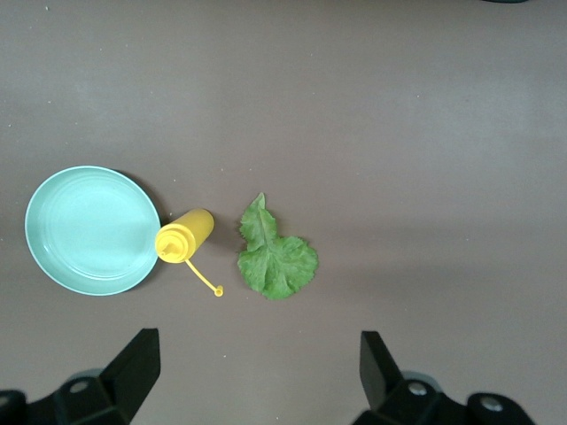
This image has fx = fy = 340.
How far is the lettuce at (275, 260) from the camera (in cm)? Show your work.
Actual size ~ 14.4 cm
Endpoints: (240, 222), (300, 288)
Size in pixels = sqrt((300 - 240)**2 + (288 - 222)**2) = 89 px
Depth = focal length * actual size / size in pixels = 340 * 14.4 / 89 = 55.0 cm
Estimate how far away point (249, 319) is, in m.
0.57
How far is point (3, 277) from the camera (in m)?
0.54
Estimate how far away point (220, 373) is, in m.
0.58
